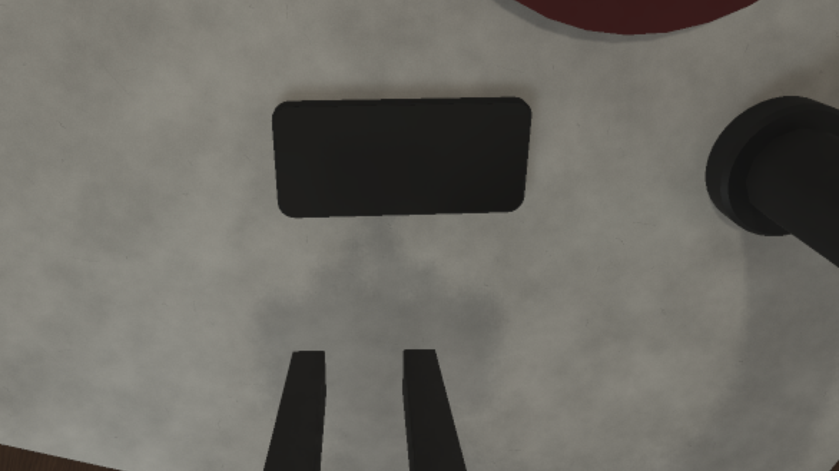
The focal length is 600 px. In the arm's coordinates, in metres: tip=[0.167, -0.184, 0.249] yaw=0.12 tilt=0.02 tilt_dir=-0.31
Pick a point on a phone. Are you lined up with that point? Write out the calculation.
Phone: pixel (401, 156)
Going straight down, the gripper lands at: (354, 73)
Offset right in the picture ≈ 0.028 m
Offset up in the picture ≈ -0.050 m
Picture right, in the arm's axes = (cos(yaw), sin(yaw)) = (cos(0.12), sin(0.12)) = (0.993, 0.120)
Picture up, in the arm's axes = (-sin(yaw), cos(yaw)) = (-0.120, 0.993)
Move = offset right * picture right + offset up * picture up = 0.028 * (0.993, 0.120) + (-0.050) * (-0.120, 0.993) = (0.034, -0.046) m
Target = tip + move = (0.167, -0.184) + (0.034, -0.046) = (0.201, -0.230) m
Length of the move = sqrt(0.034^2 + (-0.046)^2) = 0.057 m
Lined up (within 0.02 m)? 0.057 >= 0.02, so no
